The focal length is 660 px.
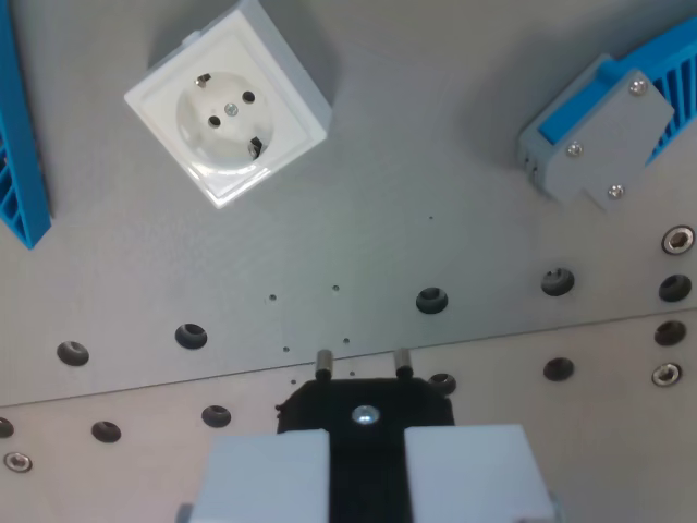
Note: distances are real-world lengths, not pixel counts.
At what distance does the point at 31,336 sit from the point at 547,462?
0.329 m

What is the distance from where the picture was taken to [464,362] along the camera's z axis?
0.402m

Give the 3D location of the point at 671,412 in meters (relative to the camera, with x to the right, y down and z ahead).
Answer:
(0.200, 0.086, 0.430)

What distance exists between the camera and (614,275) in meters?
0.376

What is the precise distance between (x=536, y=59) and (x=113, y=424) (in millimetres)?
319

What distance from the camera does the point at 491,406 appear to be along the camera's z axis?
16.56 inches

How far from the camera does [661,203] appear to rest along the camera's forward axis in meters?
0.356

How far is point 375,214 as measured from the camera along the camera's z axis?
352 mm

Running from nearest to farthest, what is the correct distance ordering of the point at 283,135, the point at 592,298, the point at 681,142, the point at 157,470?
the point at 283,135 → the point at 681,142 → the point at 592,298 → the point at 157,470

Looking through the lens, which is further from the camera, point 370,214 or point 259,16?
point 370,214

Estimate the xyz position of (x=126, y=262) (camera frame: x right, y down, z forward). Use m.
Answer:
(-0.122, -0.008, 0.361)

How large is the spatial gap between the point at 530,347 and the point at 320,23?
21.8cm

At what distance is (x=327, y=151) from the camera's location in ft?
1.096

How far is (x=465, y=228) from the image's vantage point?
14.10 inches

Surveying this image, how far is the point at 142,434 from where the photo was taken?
0.422 metres

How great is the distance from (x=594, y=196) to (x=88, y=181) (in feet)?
0.798

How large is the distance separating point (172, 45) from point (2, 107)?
7.8 centimetres

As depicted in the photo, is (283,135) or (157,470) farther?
(157,470)

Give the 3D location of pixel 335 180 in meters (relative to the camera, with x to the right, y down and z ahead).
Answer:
(-0.010, -0.049, 0.341)

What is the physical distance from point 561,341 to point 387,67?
19.1 centimetres

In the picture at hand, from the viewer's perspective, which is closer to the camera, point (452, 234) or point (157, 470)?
point (452, 234)

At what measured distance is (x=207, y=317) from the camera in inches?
14.98

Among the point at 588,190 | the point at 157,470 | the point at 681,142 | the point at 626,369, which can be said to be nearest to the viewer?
the point at 588,190
